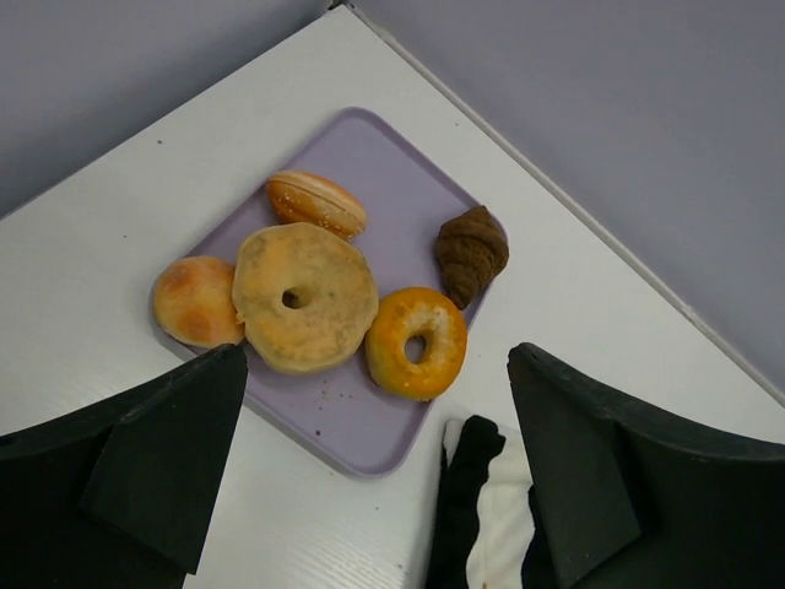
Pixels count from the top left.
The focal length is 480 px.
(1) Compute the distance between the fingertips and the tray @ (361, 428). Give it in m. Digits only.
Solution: 0.228
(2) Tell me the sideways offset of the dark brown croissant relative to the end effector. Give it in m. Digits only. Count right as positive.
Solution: +0.077
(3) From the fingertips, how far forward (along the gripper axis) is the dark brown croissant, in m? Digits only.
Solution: 0.229
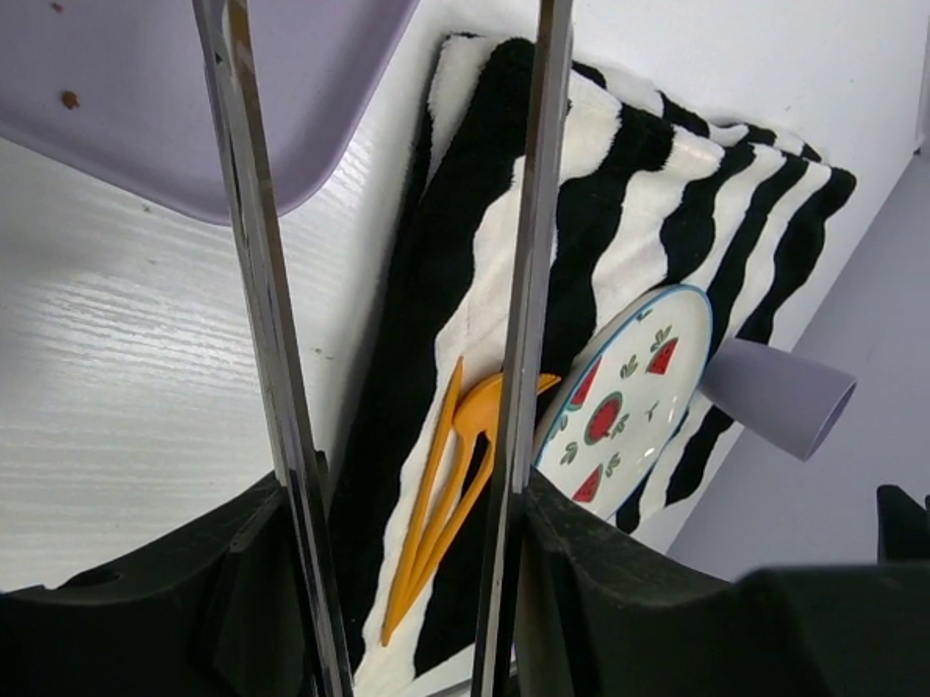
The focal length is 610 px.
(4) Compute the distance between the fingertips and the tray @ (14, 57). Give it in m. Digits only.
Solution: 0.117
